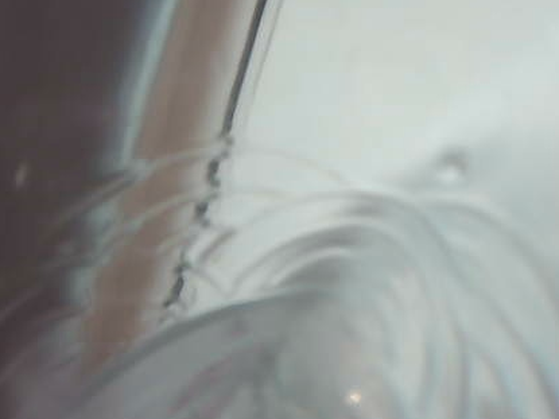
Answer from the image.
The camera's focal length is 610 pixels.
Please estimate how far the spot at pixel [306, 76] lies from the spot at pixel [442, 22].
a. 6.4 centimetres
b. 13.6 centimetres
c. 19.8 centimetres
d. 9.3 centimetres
d.

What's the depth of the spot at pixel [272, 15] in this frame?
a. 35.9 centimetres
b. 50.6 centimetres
a.

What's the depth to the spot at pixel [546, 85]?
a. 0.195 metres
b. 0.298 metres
a.

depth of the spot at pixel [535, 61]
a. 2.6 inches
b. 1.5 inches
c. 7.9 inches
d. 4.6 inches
c.

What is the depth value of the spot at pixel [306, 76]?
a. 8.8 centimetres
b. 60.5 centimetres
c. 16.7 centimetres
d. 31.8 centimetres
d.

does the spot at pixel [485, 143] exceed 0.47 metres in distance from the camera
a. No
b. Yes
a.

